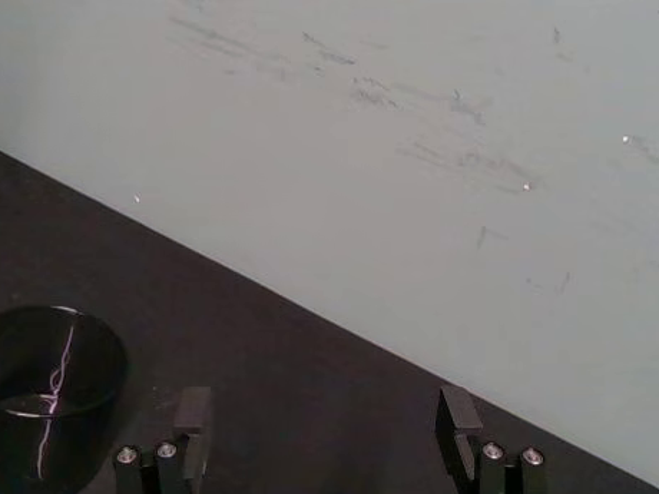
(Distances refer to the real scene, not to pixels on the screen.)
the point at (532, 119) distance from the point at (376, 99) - 10.0 cm.
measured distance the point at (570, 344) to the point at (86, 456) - 31.9 cm.
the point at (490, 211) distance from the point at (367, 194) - 8.4 cm.
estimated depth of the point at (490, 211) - 38.3 cm.
